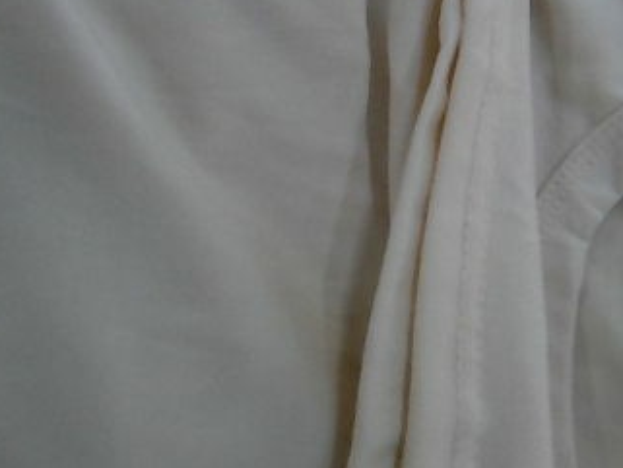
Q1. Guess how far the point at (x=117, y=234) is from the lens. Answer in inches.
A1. 8.4 in

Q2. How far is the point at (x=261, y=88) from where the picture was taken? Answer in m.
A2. 0.233 m

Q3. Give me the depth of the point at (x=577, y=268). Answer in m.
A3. 0.228 m

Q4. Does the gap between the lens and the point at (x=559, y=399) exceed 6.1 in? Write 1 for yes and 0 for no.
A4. 1

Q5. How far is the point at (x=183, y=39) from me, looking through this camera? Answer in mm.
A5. 232 mm

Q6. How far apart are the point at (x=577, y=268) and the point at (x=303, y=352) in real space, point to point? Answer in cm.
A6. 7.4 cm

